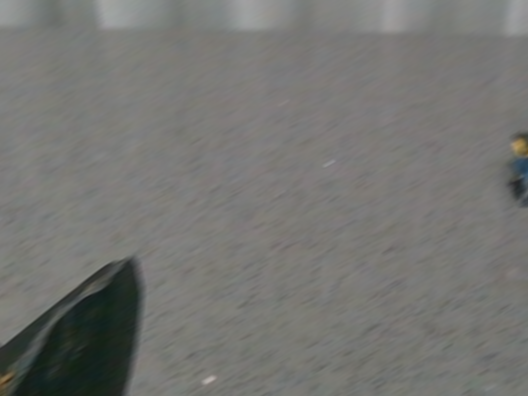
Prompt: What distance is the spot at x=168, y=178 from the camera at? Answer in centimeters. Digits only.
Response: 42.4

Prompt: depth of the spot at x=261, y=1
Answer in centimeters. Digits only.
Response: 66.4

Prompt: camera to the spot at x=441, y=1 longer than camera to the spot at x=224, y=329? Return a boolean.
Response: True

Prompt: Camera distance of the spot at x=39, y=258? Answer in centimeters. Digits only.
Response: 35.7

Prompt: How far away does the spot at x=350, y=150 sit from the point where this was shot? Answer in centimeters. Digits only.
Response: 44.6

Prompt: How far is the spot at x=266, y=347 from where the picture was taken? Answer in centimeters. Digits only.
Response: 29.5

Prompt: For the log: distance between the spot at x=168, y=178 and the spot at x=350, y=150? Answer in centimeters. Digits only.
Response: 13.4

